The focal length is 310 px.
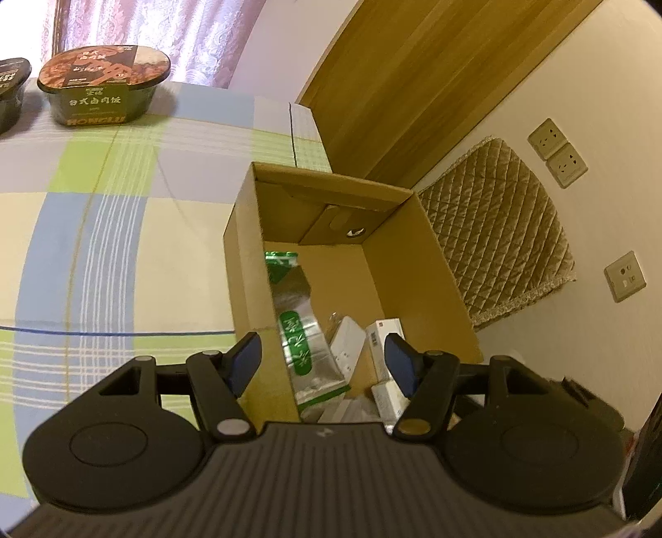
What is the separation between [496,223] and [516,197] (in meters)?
0.084

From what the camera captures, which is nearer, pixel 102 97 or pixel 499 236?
pixel 102 97

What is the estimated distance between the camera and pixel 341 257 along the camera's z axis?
17.14 inches

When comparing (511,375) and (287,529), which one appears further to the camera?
(511,375)

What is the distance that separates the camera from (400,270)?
395 mm

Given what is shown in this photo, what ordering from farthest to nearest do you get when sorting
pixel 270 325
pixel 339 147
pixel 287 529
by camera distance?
pixel 339 147 > pixel 270 325 > pixel 287 529

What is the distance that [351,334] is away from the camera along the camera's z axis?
356mm

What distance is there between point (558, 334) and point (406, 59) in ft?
2.332

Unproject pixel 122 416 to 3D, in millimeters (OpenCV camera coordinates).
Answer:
(-47, 35, 54)

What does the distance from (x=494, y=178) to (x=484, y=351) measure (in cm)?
46.2

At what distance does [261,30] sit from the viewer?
2.880 ft

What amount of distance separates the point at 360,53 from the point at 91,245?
0.559 meters

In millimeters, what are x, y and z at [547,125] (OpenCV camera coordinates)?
(561, -349, 566)

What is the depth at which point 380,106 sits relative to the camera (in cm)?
63.9

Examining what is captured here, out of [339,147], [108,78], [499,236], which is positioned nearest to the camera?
[108,78]

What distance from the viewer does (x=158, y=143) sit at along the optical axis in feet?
1.229

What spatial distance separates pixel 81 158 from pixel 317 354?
0.390m

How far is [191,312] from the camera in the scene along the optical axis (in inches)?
11.85

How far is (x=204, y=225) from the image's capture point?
0.356 metres

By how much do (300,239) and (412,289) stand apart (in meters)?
0.157

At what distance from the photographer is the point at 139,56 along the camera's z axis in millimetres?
315

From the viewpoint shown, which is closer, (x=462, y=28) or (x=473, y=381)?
(x=473, y=381)

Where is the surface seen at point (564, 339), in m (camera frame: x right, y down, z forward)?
(0.569, 0.178, 0.554)
